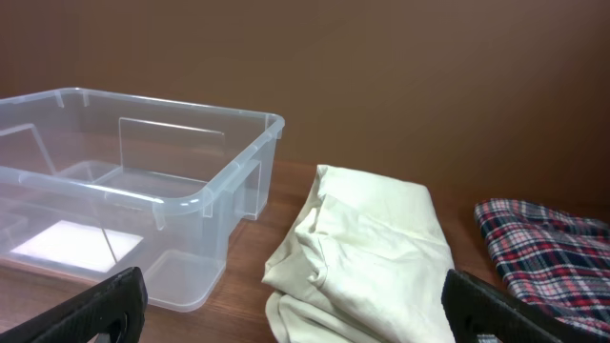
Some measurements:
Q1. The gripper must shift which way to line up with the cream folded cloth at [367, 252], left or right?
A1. right

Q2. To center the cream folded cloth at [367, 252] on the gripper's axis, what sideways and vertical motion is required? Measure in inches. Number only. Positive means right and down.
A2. 2.4, 4.8

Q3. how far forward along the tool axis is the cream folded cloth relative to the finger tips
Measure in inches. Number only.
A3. 6.5

